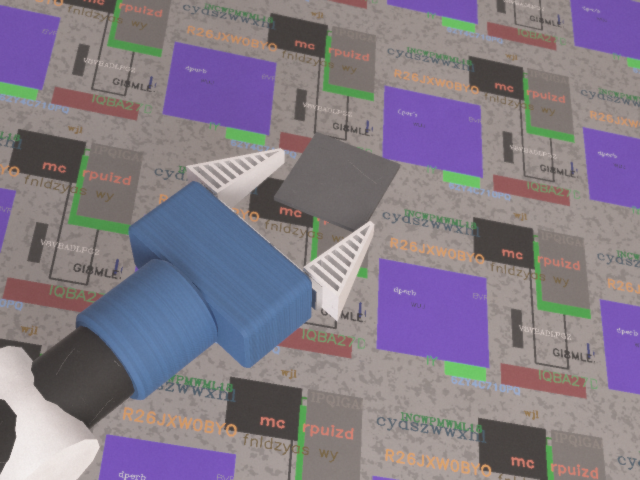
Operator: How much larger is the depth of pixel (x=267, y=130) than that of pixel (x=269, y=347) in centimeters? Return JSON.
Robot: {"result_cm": 28.9}
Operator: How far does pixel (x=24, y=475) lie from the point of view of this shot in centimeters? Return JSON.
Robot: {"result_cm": 67.2}
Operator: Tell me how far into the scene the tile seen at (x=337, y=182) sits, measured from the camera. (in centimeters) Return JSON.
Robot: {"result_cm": 82.4}
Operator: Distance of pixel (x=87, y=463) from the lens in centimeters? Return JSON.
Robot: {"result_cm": 72.9}
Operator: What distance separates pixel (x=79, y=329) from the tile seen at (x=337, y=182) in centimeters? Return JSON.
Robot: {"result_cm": 20.4}
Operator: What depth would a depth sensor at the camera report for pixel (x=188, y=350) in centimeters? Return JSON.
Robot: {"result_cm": 74.2}
